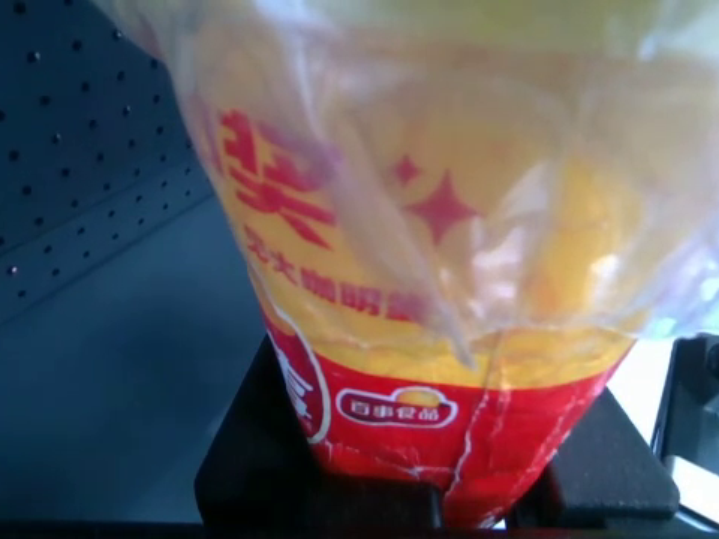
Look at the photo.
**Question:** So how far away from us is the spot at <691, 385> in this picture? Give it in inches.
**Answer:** About 22.0 inches

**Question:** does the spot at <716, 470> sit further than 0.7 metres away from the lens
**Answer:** No

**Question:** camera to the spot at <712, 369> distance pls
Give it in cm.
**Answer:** About 56.0 centimetres

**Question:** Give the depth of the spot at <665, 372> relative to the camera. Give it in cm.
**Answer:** About 57.4 centimetres

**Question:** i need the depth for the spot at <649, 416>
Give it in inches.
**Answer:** About 21.0 inches

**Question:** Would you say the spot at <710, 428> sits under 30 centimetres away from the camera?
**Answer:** No

